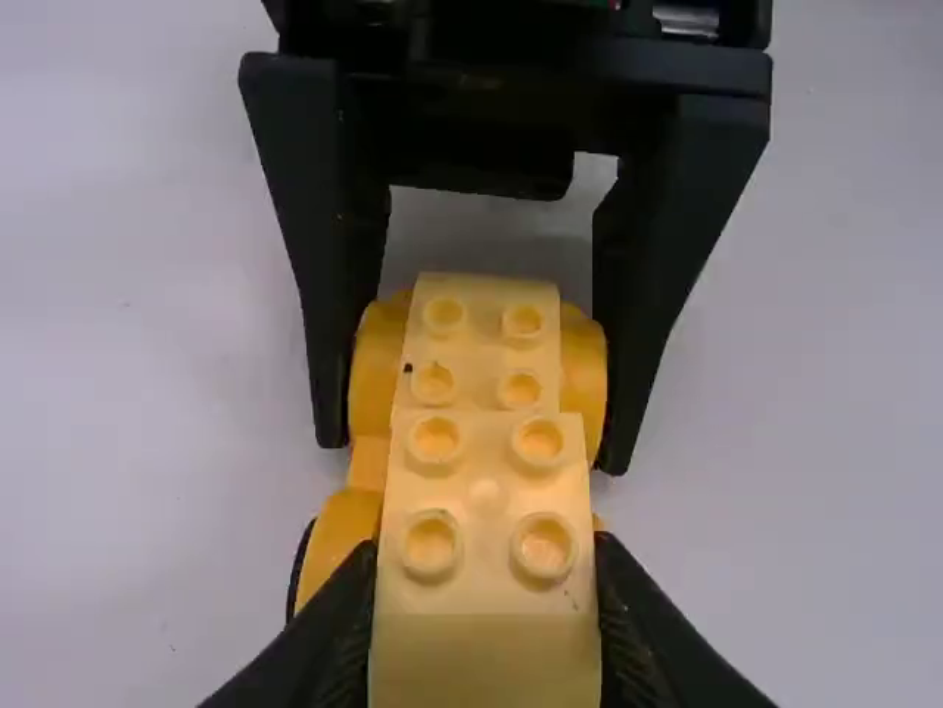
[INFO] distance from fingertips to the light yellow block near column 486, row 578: 1.2 cm.
